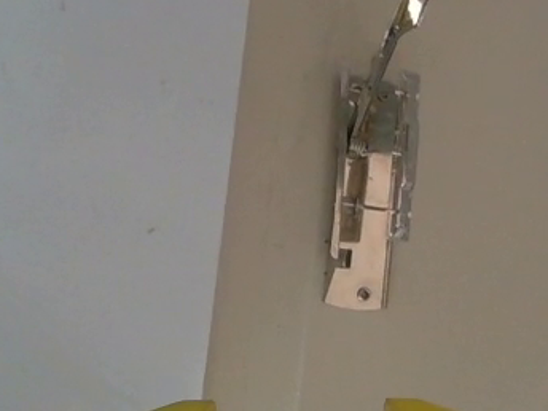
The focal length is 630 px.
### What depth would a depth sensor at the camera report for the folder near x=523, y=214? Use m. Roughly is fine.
Approximately 0.30 meters

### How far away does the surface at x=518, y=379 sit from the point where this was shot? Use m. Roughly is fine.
Approximately 0.29 meters

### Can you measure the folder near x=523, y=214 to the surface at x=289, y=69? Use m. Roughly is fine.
Approximately 0.13 meters

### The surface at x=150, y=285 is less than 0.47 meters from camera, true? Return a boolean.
True

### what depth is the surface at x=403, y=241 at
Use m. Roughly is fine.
Approximately 0.27 meters

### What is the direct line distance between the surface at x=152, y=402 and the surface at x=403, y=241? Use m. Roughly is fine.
Approximately 0.12 meters

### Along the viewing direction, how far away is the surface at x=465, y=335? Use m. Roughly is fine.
Approximately 0.28 meters

